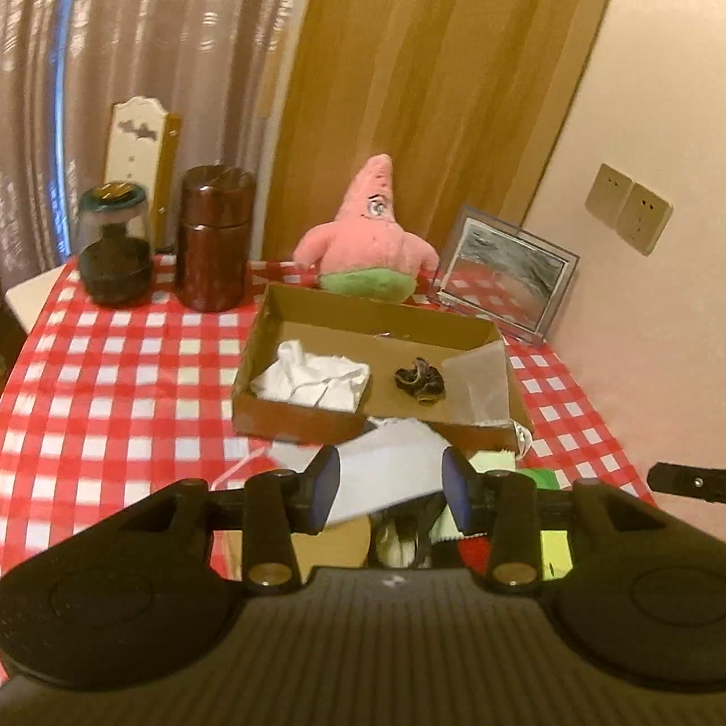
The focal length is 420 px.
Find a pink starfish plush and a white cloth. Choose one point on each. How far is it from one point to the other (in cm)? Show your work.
Pink starfish plush: pixel (364, 253), depth: about 58.9 cm
White cloth: pixel (306, 379), depth: about 46.0 cm
Difference across the image: about 18.3 cm
Depth difference = 58.9 - 46.0 = 12.9 cm
Distance = sqrt(difference across the image^2 + depth difference^2) = sqrt(18.3^2 + 12.9^2) = 22.4 cm
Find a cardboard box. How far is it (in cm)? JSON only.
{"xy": [330, 324], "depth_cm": 60.0}
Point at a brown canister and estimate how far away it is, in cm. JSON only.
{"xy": [219, 195], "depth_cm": 47.0}
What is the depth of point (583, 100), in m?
0.612
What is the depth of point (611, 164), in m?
0.579
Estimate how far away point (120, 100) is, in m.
0.997
